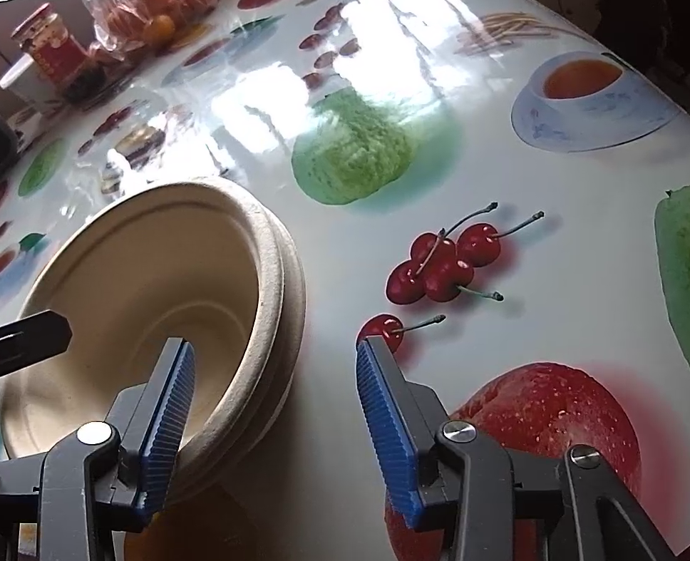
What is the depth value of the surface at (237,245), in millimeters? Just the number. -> 163
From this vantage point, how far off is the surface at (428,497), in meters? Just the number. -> 0.074
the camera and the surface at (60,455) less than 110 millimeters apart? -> Yes.
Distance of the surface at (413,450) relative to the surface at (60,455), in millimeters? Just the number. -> 66
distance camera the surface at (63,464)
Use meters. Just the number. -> 0.061
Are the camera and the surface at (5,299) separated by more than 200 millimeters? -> Yes.
